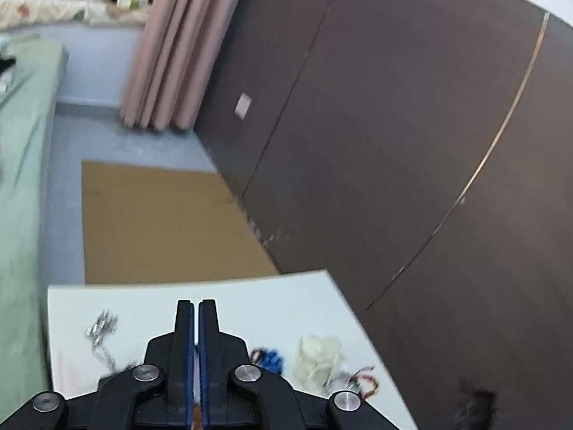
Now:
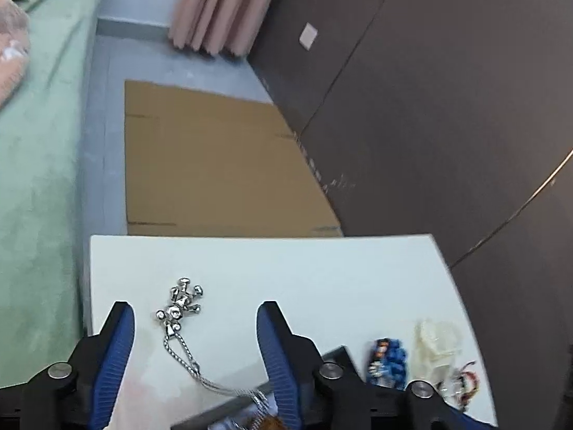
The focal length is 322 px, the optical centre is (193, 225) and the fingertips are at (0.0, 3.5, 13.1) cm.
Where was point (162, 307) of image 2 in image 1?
[90, 327]
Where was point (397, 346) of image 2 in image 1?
[273, 354]
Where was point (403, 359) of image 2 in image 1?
[279, 364]
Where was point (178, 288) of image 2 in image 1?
[100, 316]
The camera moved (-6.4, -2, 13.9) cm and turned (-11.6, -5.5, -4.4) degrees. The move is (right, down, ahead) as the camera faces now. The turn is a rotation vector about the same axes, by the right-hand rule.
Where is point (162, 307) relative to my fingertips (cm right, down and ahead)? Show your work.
Same point in image 1: (90, 327)
Lens distortion: too large to triangulate
Estimated depth: about 21.6 cm
Right of the camera = (x - centre x) * depth / focal length = (162 - 193) * 21.6 / 322 = -2.1 cm
Down from the camera = (y - centre y) * depth / focal length = (307 - 225) * 21.6 / 322 = 5.5 cm
Offset = (right, down, depth) - fingertips = (-2.1, 5.5, 21.6) - (0.0, 3.5, 13.1) = (-2.1, 2.0, 8.5) cm
Between the fingers? no
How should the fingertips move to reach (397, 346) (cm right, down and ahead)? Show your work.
Same point in image 1: (273, 354)
Lens distortion: too large to triangulate
Estimated depth: about 23.6 cm
Right of the camera: about 18.6 cm
Down from the camera: about 11.1 cm
Offset = (right, down, depth) - fingertips = (18.6, 11.1, 23.6) - (0.0, 3.5, 13.1) = (18.6, 7.6, 10.5) cm
Between the fingers? no
